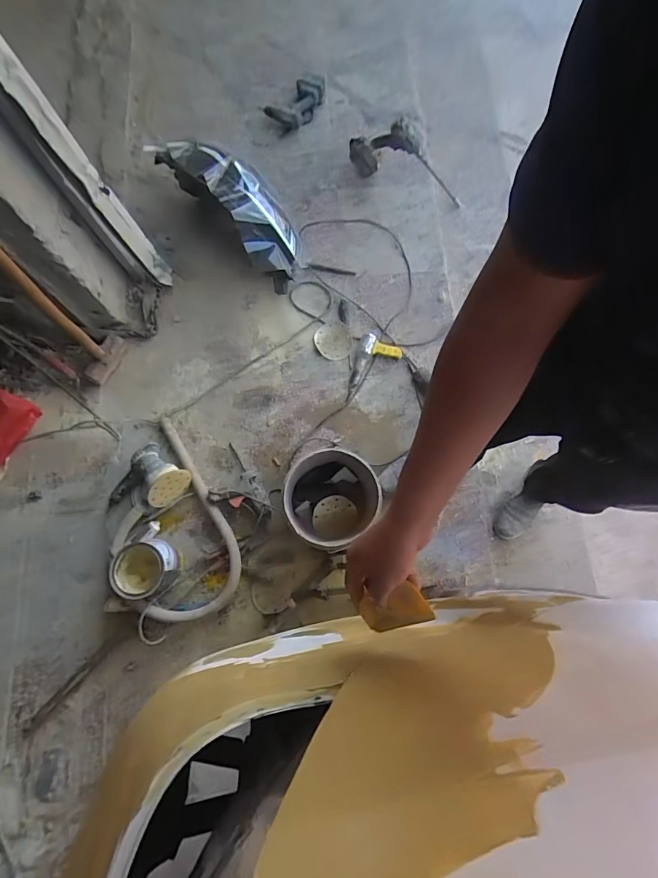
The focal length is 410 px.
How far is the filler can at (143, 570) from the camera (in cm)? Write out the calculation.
Opposite edges: (109, 569), (179, 569)
Real size across the line of sight ≈ 20.4 cm
Size in the image = 179 - 109 = 70 px
Depth = focal length * real size / size in the image = 410 * 20.4 / 70 = 119.5 cm
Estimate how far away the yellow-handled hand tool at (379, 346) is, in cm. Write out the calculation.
Opposite edges: (361, 339), (401, 359)
Real size across the line of sight ≈ 15.5 cm
Size in the image = sqrt((401 - 361)^2 + (359 - 339)^2) = 45 px
Depth = focal length * real size / size in the image = 410 * 15.5 / 45 = 141.2 cm
